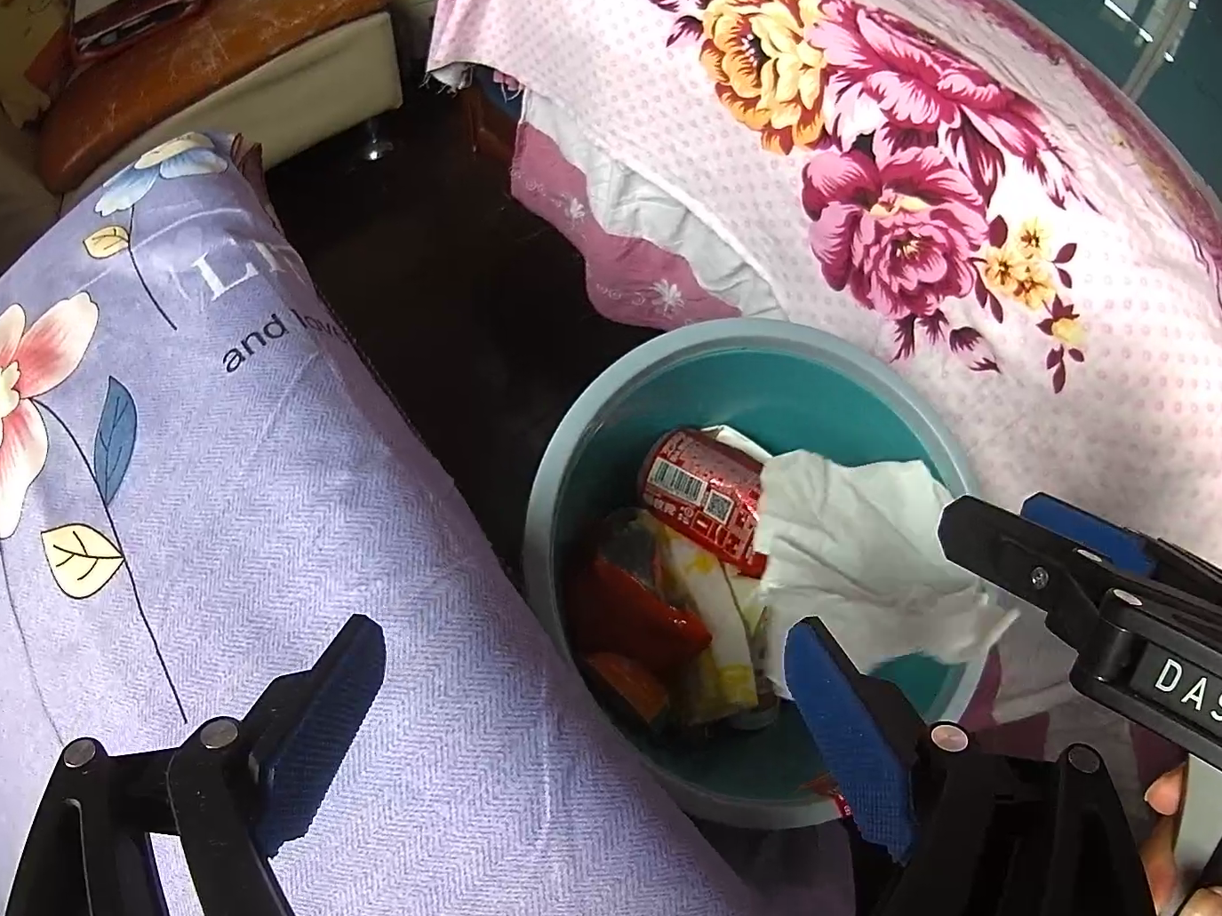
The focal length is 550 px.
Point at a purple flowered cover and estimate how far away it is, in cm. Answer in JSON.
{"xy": [154, 523], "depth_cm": 15.2}
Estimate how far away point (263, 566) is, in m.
0.152
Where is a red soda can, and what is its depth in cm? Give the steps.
Position in the image: (700, 492)
Edges: (687, 540), (745, 454)
Span in the image = √((745 - 687)² + (540 - 454)²) = 104 px
True span ≈ 5.9 cm
Depth = focal length × true span / span in the image = 550 × 5.9 / 104 = 31.2 cm
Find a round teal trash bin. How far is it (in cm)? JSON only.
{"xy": [560, 471], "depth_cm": 22.3}
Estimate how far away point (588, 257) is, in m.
0.534
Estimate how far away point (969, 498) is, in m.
0.123
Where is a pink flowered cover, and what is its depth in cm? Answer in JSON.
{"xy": [908, 195], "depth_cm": 23.9}
